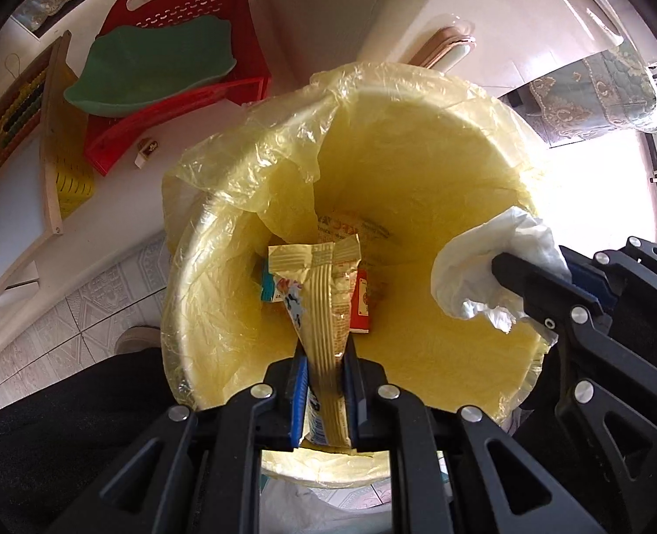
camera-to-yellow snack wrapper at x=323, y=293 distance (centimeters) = 10.3
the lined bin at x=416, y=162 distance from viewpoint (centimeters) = 17.9
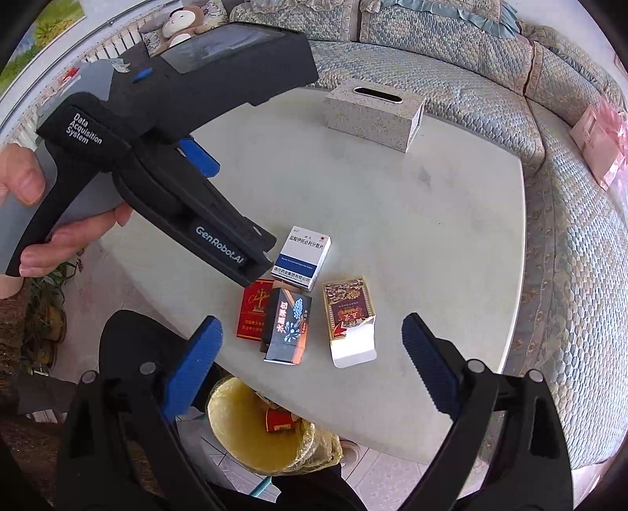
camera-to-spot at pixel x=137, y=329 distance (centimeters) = 39.2
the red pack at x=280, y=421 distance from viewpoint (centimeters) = 58.6
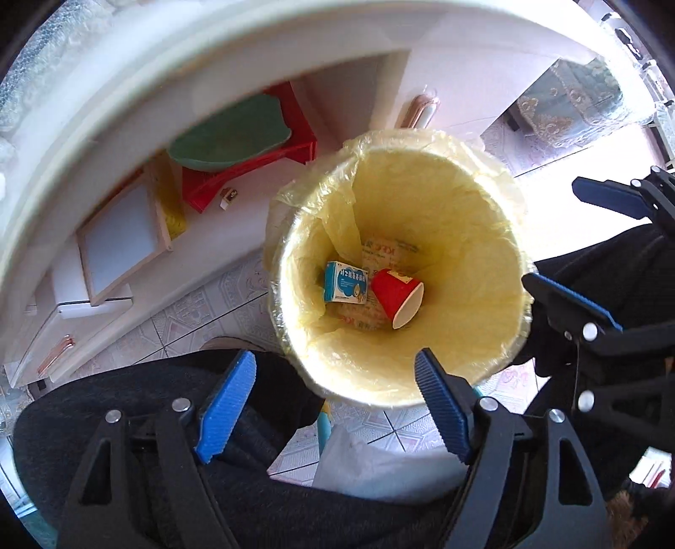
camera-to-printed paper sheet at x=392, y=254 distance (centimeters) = 44.7
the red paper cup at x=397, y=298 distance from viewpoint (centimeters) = 41.8
